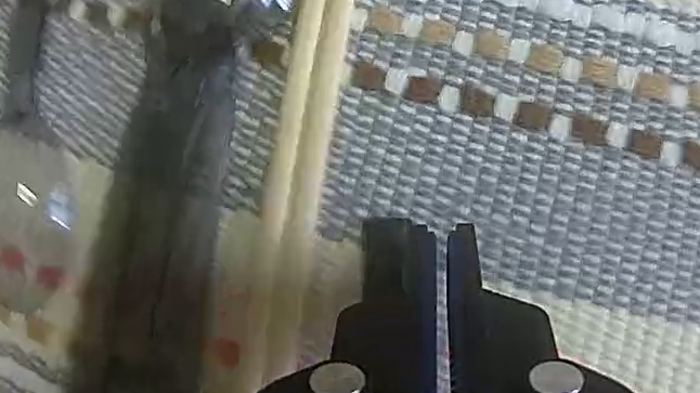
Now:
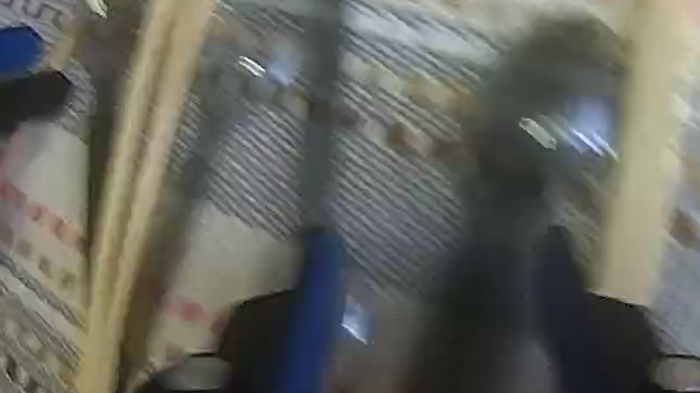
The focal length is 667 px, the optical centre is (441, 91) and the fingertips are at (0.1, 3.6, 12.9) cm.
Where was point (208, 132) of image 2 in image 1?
out of view
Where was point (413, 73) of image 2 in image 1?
out of view
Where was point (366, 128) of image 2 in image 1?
[73, 9]
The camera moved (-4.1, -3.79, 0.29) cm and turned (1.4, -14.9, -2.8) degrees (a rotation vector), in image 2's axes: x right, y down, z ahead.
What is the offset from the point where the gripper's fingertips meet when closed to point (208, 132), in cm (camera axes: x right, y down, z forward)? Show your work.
In image 1: out of view, so can't triangulate
Depth by eye: about 22.7 cm
Right of the camera: about -8.3 cm
Down from the camera: about 1.5 cm
From the fingertips = (right, down, depth) - fingertips = (-8.3, 1.5, 22.7) - (0.1, 3.6, 12.9) = (-8.4, -2.1, 9.8) cm
Between the fingers? no
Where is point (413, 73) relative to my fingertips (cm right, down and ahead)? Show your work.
In image 1: out of view, so can't triangulate
Depth by eye: about 21.4 cm
Right of the camera = (x - centre x) * depth / focal length = (413 - 441) * 21.4 / 667 = -0.9 cm
Down from the camera = (y - centre y) * depth / focal length = (73 - 91) * 21.4 / 667 = -0.6 cm
From the fingertips = (right, down, depth) - fingertips = (-0.9, -0.6, 21.4) - (0.1, 3.6, 12.9) = (-1.0, -4.2, 8.5) cm
Between the fingers? no
